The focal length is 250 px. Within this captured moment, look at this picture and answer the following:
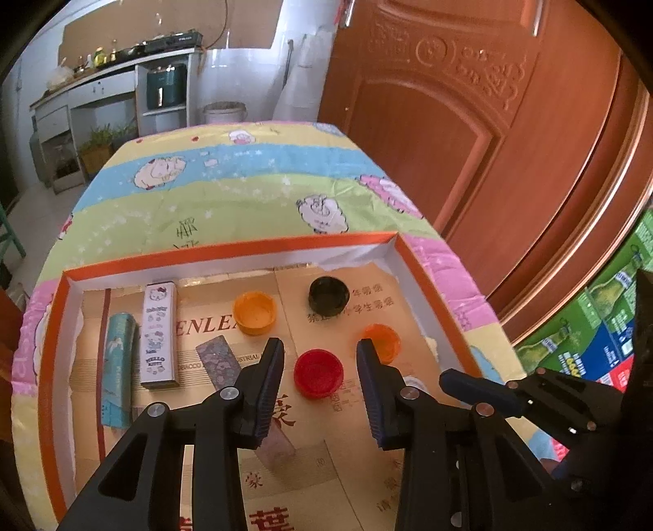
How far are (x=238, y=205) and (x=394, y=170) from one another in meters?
0.551

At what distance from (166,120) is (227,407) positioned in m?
1.838

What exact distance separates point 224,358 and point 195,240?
5.13 inches

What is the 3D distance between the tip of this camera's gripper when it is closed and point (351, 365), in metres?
0.047

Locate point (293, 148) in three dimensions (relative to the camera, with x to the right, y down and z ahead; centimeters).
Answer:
(-4.9, -22.0, 38.2)

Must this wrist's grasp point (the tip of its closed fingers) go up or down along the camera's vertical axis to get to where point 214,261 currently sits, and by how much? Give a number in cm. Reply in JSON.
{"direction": "up", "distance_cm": 4.8}

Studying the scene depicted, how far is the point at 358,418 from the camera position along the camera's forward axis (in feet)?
0.460

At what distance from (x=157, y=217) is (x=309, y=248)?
0.578 ft

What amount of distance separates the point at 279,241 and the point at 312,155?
256 mm

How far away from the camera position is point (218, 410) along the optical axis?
6.7 centimetres

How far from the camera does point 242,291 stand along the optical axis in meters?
0.187

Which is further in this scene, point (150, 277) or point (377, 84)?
point (377, 84)

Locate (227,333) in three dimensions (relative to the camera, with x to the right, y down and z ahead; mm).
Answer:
(-66, 37, 163)

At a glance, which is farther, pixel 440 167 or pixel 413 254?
pixel 440 167

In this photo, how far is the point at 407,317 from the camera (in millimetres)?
199

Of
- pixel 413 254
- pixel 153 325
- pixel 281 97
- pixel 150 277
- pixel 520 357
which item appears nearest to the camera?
pixel 153 325

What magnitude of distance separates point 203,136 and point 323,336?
43.8cm

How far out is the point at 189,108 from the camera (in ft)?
3.544

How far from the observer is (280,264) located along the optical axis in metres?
0.204

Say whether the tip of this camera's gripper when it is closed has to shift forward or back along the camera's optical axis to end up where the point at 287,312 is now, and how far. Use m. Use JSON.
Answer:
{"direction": "forward", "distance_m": 0.053}

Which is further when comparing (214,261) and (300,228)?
(300,228)

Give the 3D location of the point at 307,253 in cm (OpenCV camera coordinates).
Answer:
(-1.2, -2.1, 20.6)

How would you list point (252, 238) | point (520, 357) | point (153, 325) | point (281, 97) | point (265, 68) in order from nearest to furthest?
point (153, 325)
point (252, 238)
point (520, 357)
point (281, 97)
point (265, 68)

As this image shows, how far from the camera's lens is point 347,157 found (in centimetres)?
39.6

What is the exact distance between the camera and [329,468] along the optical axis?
0.381 ft

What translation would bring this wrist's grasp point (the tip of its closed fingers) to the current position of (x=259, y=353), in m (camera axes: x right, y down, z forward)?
(-0.042, 0.014, 0.029)

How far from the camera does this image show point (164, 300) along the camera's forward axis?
15.5 centimetres
